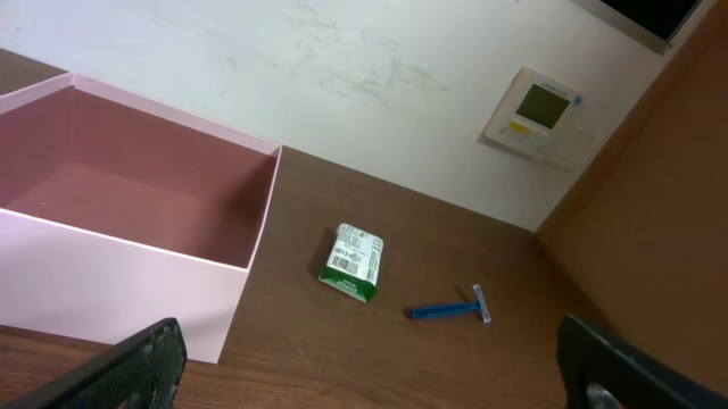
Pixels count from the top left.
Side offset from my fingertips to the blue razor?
right 9 cm
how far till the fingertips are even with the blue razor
25 cm
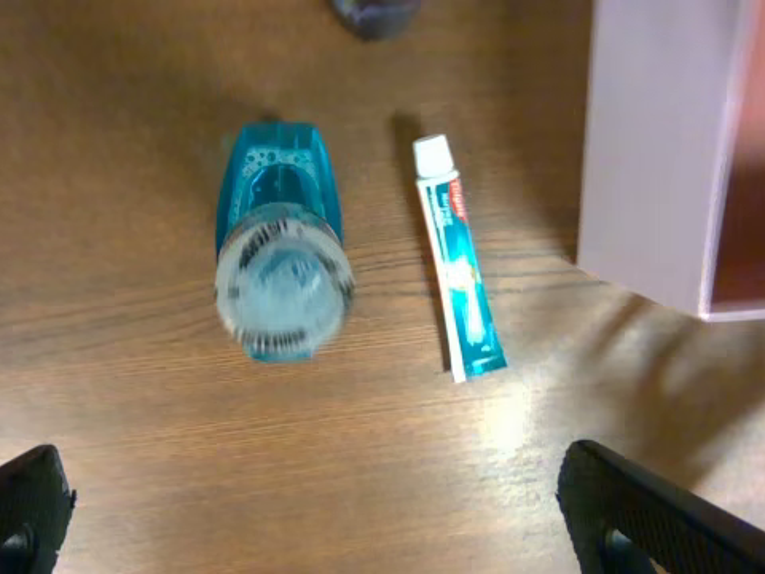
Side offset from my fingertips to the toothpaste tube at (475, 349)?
right 9 cm
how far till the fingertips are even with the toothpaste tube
19 cm
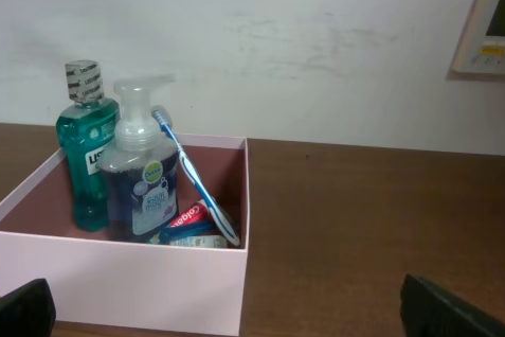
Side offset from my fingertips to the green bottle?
left 12 cm
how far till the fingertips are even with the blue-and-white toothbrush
23 cm
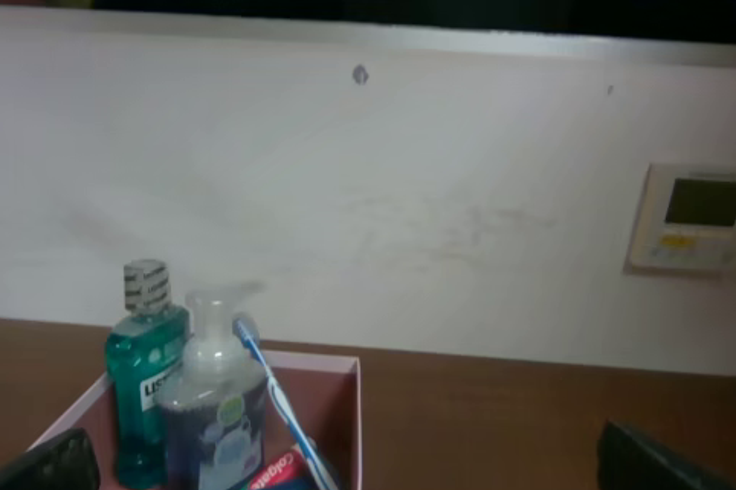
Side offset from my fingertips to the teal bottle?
left 13 cm
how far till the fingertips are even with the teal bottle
23 cm
